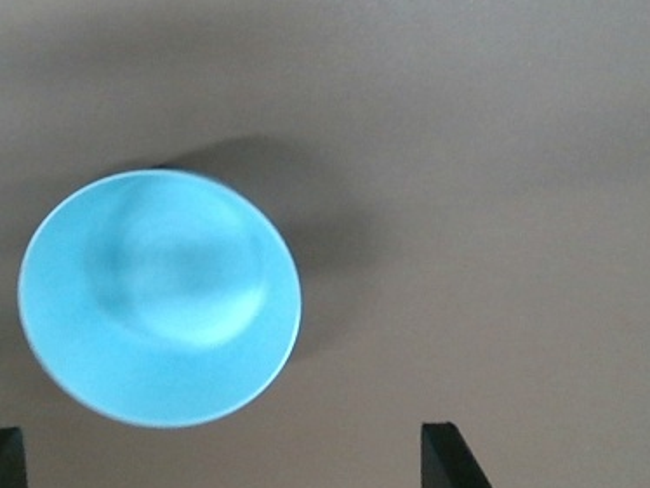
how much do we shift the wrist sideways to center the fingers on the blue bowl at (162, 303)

left 4.0 centimeters

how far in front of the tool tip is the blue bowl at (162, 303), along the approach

17.0 centimeters

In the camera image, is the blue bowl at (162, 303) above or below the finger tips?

above

